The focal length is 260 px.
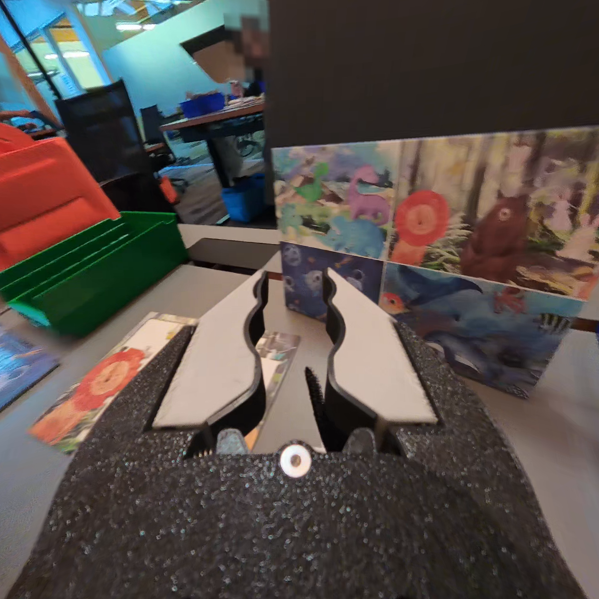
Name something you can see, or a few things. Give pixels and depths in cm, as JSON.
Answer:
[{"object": "lion-picture board", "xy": [93, 382], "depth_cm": 36.8}, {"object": "blue-picture board", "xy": [17, 365], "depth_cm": 42.4}, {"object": "picture box", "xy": [457, 239], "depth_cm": 22.1}, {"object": "orange case", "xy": [43, 196], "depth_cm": 57.7}, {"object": "green bin", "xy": [93, 272], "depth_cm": 43.5}, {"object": "black panel", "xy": [424, 58], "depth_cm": 20.7}]

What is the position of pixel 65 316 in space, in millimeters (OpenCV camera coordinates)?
(-379, 27, 416)

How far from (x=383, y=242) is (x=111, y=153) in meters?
1.405

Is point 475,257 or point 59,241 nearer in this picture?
point 475,257

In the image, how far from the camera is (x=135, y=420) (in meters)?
0.063

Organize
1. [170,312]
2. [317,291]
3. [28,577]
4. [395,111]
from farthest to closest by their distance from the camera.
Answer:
[170,312] > [317,291] > [395,111] > [28,577]

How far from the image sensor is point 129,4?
4.056m

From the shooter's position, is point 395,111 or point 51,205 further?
point 51,205

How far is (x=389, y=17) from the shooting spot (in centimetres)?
21.9

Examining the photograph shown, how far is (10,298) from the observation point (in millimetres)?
497

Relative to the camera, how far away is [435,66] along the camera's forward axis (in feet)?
0.665

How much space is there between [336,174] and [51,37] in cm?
728.4

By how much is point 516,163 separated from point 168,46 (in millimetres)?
5425

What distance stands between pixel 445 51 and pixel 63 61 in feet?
23.815

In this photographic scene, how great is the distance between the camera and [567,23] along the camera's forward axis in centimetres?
16.1

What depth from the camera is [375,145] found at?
228 millimetres

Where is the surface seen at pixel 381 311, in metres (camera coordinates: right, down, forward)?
(0.032, 0.004, 0.100)

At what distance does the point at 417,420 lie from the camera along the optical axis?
0.206 feet
